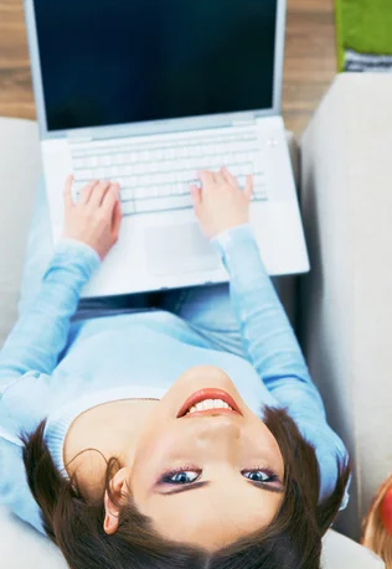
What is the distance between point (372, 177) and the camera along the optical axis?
3.67 ft

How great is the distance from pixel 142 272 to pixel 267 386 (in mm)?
273

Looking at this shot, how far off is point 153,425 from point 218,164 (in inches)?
21.2

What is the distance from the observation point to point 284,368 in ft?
3.65

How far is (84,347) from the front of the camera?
1119 millimetres

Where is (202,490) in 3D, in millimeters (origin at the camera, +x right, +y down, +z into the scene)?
(7, 222, 791)

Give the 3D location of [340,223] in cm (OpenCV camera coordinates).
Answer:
(22, -9, 114)

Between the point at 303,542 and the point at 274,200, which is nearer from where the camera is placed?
the point at 303,542

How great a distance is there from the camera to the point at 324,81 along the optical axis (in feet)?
6.17

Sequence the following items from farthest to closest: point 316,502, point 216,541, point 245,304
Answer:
1. point 245,304
2. point 316,502
3. point 216,541

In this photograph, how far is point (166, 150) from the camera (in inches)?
48.5

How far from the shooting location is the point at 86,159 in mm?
1225

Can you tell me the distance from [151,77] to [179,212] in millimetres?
227

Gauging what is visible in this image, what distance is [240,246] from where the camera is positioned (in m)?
1.16

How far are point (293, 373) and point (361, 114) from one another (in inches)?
16.1

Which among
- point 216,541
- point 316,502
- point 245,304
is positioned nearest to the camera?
point 216,541

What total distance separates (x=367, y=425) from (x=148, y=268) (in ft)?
1.38

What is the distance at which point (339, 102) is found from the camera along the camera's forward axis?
1144 millimetres

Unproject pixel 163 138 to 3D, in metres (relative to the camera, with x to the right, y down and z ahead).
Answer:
(-0.06, -0.25, 1.24)

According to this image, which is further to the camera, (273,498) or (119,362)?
(119,362)

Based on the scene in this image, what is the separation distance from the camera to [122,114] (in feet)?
4.04

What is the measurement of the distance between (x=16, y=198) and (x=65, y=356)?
341 millimetres

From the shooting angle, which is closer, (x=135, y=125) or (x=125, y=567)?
(x=125, y=567)
